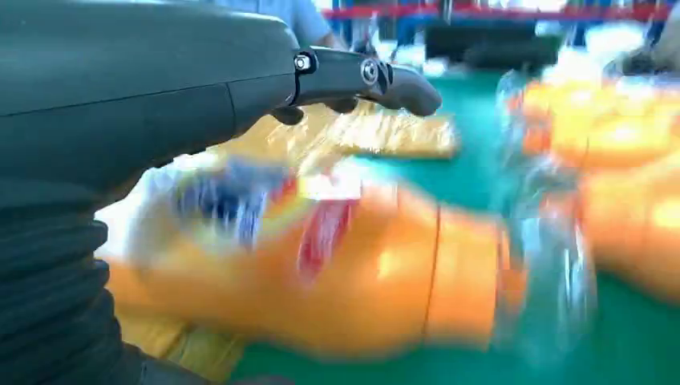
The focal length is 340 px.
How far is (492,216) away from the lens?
10.17 inches

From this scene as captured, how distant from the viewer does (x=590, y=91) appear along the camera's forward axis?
1.165 ft

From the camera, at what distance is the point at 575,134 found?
27.5 centimetres

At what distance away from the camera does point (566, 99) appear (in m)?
0.35

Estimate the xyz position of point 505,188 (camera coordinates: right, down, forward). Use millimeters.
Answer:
(138, -5, 295)

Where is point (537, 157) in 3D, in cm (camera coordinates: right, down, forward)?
(16.7, -3.2, 29.8)

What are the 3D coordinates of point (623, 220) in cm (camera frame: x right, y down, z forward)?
(14.1, 1.3, 17.2)

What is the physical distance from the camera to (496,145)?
38.5cm

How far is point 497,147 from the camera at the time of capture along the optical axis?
38.1 centimetres

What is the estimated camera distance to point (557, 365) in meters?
0.15

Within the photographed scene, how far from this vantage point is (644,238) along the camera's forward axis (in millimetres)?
166

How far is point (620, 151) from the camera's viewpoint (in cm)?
25.4
